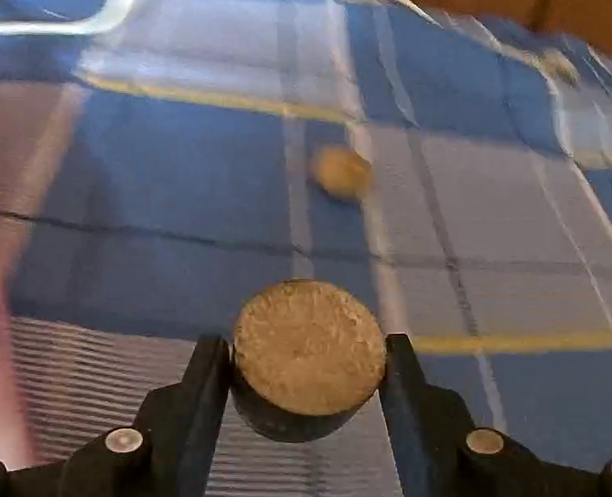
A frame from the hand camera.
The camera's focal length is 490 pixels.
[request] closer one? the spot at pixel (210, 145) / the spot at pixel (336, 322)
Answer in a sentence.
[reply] The closer one is the spot at pixel (336, 322).
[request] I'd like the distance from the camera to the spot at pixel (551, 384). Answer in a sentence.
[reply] Its depth is about 0.204 m.
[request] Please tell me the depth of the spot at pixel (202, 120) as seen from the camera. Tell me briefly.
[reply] 0.271 m.
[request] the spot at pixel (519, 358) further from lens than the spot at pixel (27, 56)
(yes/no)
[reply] No.
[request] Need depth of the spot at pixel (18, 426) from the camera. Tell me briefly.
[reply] 0.144 m from the camera.
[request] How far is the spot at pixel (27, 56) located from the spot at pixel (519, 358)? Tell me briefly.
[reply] Around 0.348 m.
